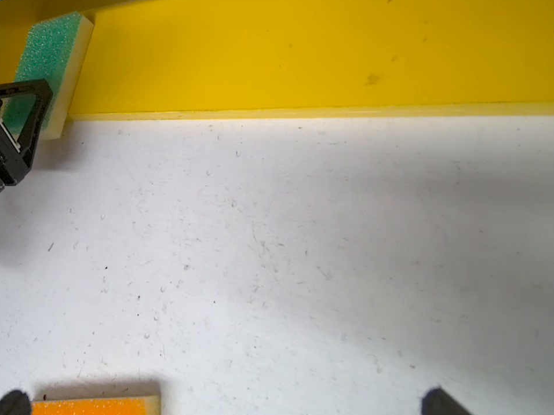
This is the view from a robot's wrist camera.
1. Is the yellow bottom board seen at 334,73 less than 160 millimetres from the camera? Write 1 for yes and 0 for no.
0
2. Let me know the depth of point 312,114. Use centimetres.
24.9
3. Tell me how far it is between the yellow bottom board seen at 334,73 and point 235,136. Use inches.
3.0
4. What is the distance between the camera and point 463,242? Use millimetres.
205
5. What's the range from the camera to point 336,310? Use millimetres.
216
